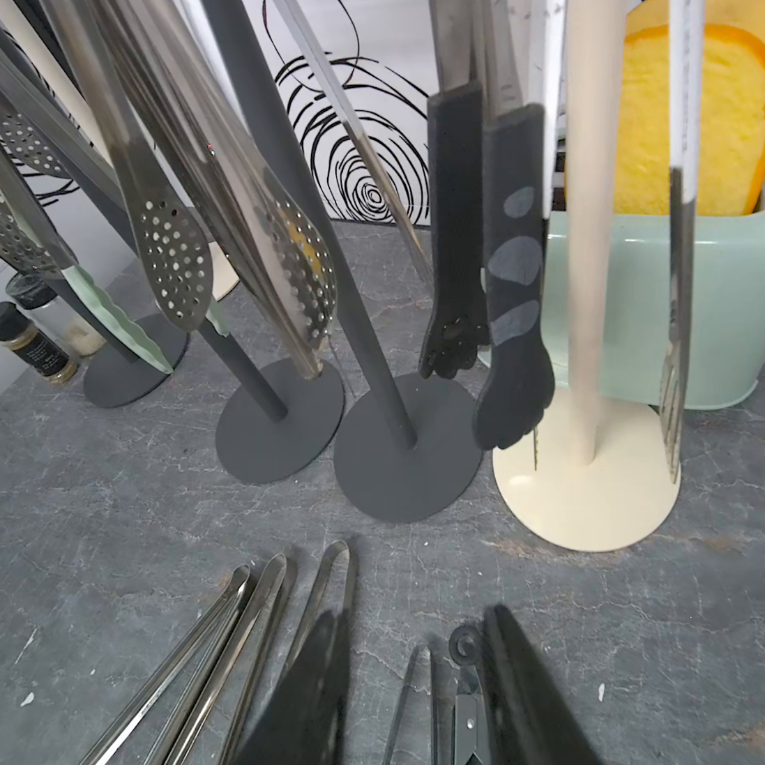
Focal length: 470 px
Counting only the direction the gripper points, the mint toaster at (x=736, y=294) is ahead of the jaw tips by 20.6 cm.
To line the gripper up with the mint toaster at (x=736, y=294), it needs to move 19.1 cm to the right.
